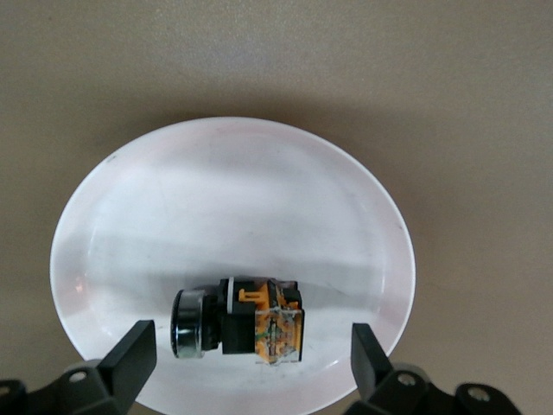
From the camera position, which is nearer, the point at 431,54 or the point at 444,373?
the point at 431,54

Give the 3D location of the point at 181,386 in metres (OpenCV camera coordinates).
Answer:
(-0.061, 0.111, 0.208)

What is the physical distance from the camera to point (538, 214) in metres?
0.18

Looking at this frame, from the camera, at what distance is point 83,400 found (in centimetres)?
9.6

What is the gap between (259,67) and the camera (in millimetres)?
152

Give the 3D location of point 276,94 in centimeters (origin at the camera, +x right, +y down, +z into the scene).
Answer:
(-0.1, -5.4, 15.7)

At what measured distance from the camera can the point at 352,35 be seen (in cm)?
14.8

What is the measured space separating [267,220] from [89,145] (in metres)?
0.10

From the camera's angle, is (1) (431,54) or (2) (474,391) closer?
(2) (474,391)

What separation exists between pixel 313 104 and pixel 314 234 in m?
0.07

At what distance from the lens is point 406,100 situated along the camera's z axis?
15.9 centimetres

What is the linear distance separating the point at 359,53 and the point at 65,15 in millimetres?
129

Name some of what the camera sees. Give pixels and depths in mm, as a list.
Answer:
- small pink plate (234, 199): 172 mm
- orange switch (243, 319): 164 mm

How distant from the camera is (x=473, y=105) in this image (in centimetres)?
16.1

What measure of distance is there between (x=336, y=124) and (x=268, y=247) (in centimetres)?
7.4

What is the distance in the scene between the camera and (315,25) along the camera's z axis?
0.15 metres

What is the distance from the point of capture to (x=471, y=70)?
0.15m

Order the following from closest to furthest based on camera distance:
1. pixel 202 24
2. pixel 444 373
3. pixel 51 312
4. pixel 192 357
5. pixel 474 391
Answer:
pixel 474 391 → pixel 202 24 → pixel 192 357 → pixel 51 312 → pixel 444 373
